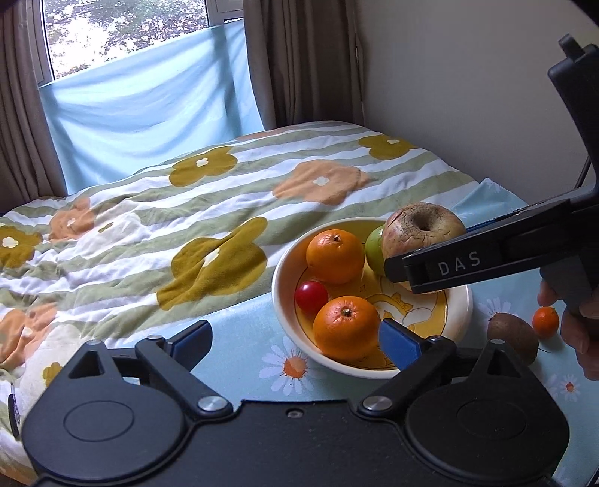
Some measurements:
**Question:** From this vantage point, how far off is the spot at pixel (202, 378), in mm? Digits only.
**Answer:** 237

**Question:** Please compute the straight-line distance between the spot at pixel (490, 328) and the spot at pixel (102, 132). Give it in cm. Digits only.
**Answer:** 160.3

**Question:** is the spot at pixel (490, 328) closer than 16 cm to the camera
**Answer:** no

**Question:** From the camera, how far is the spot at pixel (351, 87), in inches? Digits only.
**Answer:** 49.1

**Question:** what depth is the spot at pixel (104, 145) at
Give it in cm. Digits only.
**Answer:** 110.1

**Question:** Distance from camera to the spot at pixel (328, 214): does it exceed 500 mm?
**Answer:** yes

